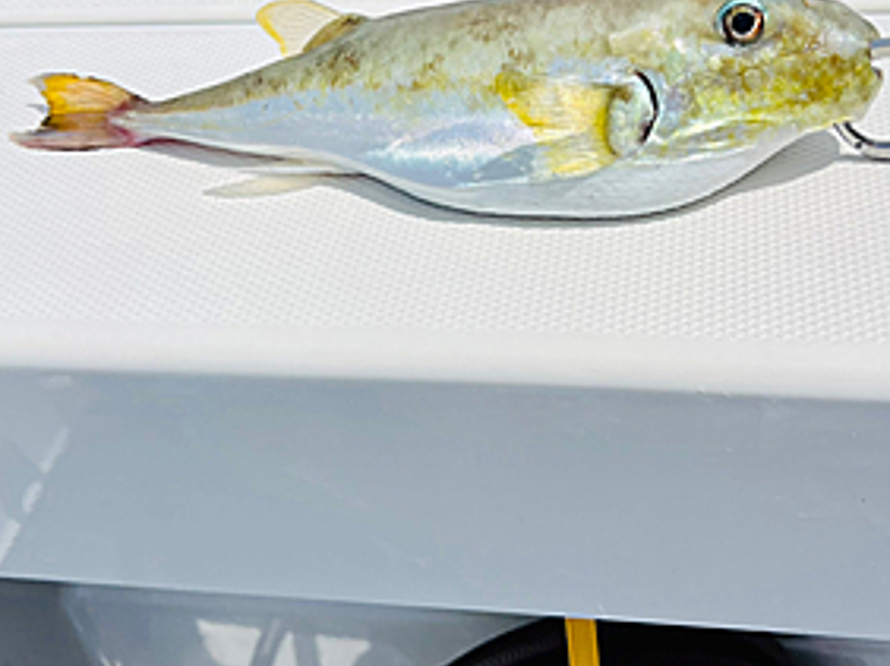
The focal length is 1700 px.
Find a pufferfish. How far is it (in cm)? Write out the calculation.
Position in the image: (516, 96)
Edges: (17, 140), (875, 77)
Apparent size = √((875 - 17)² + (140 - 77)²) = 860 px
Actual size ≈ 26.8 cm
Distance = focal length × actual size / apparent size = 1700 × 26.8 / 860 = 53.0 cm
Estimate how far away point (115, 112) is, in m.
0.60
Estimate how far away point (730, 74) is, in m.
0.51
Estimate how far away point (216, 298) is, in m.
0.52
